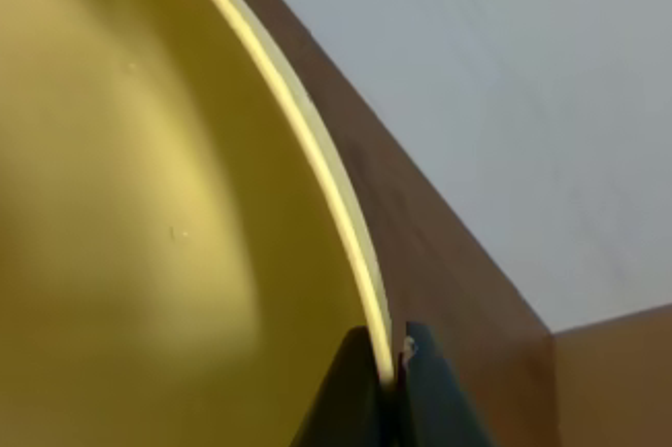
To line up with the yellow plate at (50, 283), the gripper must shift left.
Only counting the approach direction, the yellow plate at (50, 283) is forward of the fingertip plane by 3cm.
